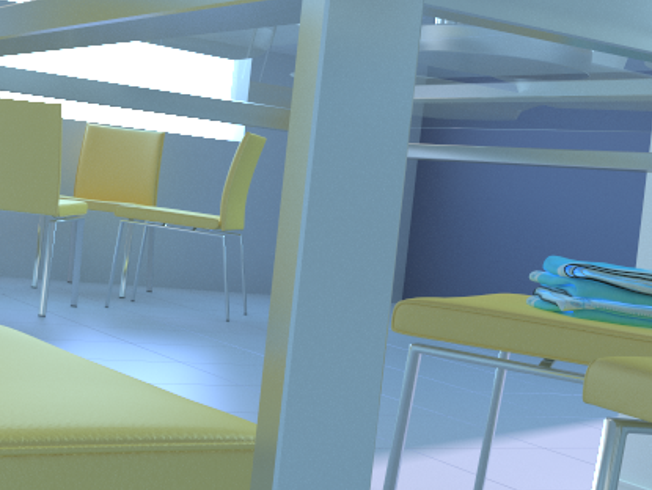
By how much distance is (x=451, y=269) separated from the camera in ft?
22.2

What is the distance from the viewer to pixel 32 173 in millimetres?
4678

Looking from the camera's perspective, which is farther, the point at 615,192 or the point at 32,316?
the point at 615,192

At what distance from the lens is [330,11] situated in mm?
387

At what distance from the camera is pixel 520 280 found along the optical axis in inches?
247

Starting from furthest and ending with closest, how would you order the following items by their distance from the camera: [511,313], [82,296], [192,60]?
[82,296], [511,313], [192,60]

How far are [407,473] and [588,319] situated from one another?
1038mm

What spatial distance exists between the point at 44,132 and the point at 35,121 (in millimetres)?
46

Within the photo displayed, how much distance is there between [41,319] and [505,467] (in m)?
2.26

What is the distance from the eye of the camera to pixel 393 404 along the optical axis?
343 centimetres

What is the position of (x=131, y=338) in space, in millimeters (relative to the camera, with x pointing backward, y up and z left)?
(-4295, -285, 587)

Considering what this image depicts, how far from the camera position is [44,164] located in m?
4.68

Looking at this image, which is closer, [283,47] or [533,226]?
[283,47]

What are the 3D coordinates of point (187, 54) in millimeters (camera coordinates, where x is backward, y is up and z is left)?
(-1061, 143, 103)

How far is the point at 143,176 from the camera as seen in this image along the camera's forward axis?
6081 mm

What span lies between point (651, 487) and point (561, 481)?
0.35 meters

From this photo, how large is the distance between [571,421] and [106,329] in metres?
1.68

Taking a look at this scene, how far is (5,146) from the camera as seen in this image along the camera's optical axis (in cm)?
466

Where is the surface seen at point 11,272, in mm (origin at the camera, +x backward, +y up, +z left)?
(-6173, -121, 1351)

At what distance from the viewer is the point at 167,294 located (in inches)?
242

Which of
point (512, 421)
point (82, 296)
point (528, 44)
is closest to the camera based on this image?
point (528, 44)

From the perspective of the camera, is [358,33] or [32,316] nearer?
[358,33]

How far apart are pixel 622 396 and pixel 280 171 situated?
18.7ft
